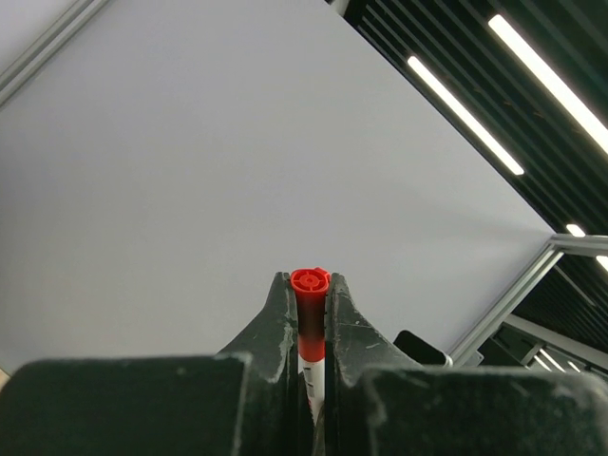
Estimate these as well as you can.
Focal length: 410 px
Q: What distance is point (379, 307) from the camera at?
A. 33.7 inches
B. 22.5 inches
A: A
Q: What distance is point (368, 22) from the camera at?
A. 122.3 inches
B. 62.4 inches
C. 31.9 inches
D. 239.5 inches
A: A
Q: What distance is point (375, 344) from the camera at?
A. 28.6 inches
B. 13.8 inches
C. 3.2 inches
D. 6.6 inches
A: C
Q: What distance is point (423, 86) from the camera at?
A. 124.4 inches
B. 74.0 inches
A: A
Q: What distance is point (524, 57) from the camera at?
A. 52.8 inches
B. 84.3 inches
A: B
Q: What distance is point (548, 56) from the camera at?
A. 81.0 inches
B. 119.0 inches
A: A
